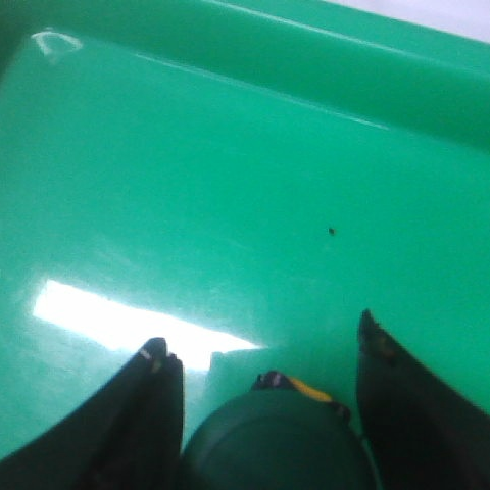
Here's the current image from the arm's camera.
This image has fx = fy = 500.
find the forward offset of the green tray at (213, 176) from the fingertips along the approach axis
Reply in plain English. Still 91 millimeters.
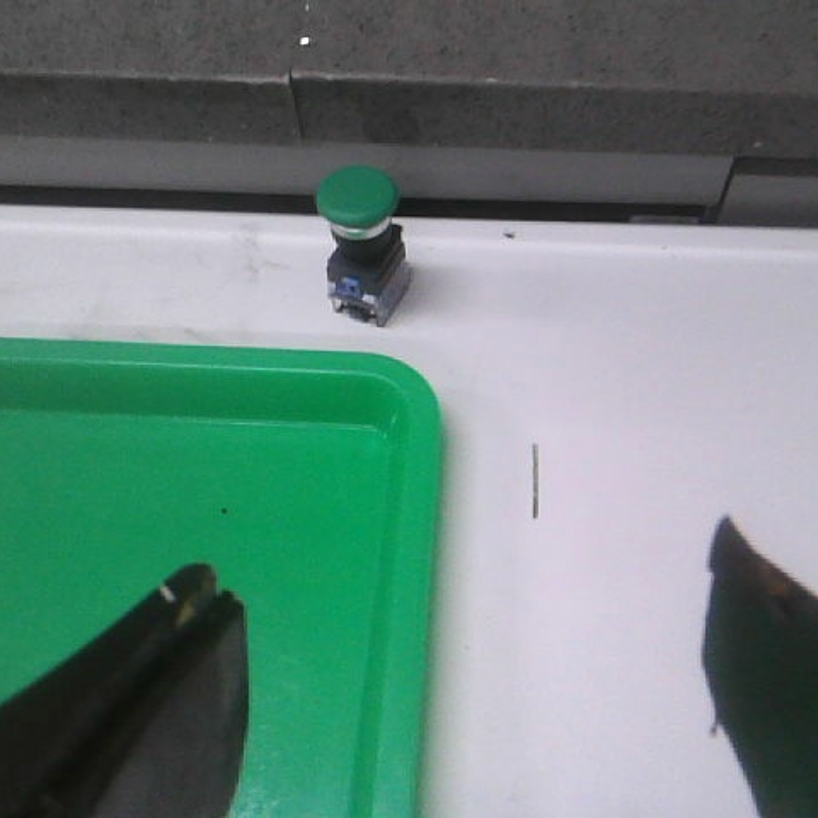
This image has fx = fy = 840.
find the forward offset of the green tray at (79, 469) from the fingertips along the approach axis
Reply in plain English. Still 245 millimeters.
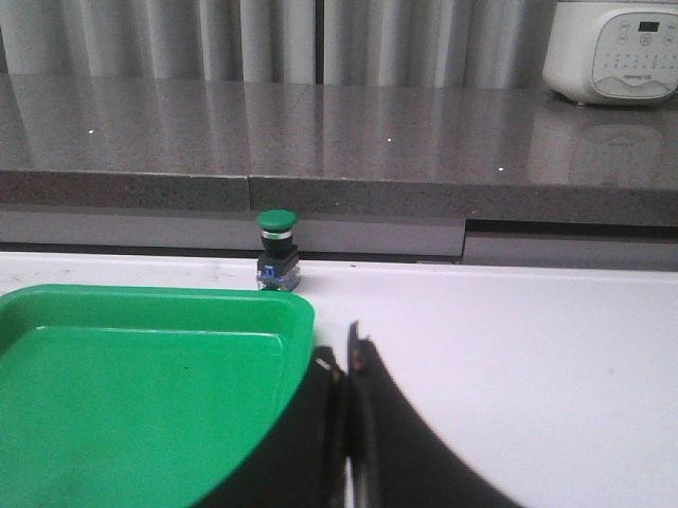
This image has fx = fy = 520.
find the forward offset of the green tray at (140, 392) from the fingertips along the approach axis
Reply in plain English. Still 209 millimeters.
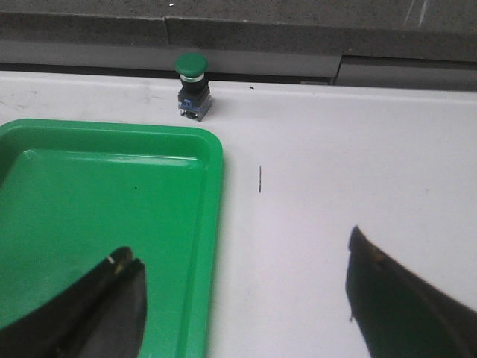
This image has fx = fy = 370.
find the forward offset of the green tray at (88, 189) from the fingertips along the approach axis
Reply in plain English. Still 266 millimeters.
